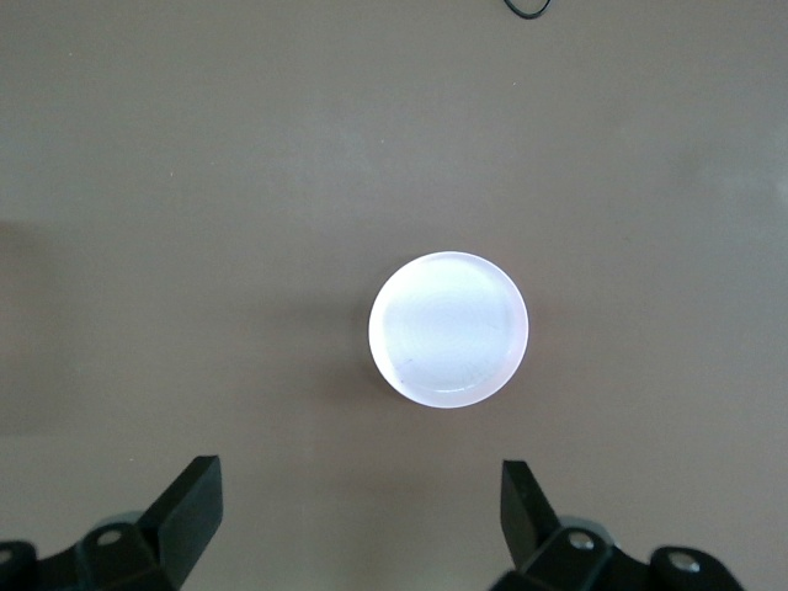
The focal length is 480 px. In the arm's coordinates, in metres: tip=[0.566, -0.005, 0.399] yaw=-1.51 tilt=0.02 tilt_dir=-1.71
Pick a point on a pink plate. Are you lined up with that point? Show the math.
Pink plate: at (448, 329)
Spot straight below the gripper: (378, 309)
Gap right in the image ≈ 0.082 m
Gap up in the image ≈ -0.027 m
Image right, in the arm's axes = (cos(yaw), sin(yaw)) = (cos(-1.51), sin(-1.51)) = (0.061, -0.998)
Image up, in the arm's axes = (-sin(yaw), cos(yaw)) = (0.998, 0.061)
Move = gap right × image right + gap up × image up = 0.082 × (0.061, -0.998) + (-0.027) × (0.998, 0.061) = (-0.022, -0.083) m
Target = tip + move = (0.566, -0.005) + (-0.022, -0.083) = (0.544, -0.088) m
Distance to move = √((-0.022)² + (-0.083)²) = 0.086 m
Lined up (within 0.02 m)? 0.086 ≥ 0.02, so no
